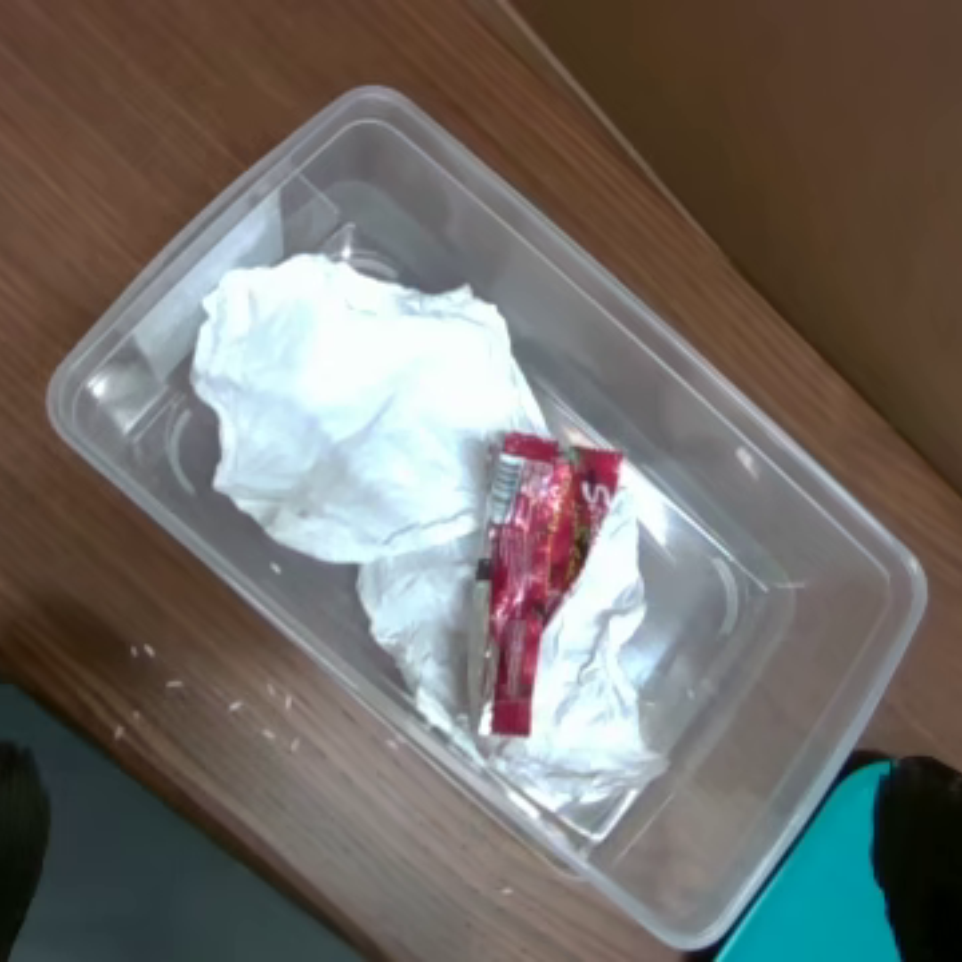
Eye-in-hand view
### Give me the depth of the red wrapper at (554, 482). Report lengths in inches. Number only.
15.8

### State whether the red wrapper at (554, 482) appears left or right of the gripper.
right

